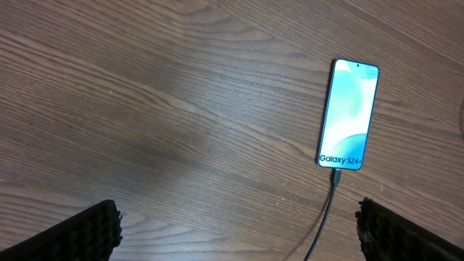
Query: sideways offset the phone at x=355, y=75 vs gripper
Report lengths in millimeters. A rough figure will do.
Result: right by 177 mm
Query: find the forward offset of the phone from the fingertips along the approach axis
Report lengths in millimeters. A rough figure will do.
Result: 267 mm
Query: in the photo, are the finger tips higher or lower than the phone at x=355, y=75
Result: lower
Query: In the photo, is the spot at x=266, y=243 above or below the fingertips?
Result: below
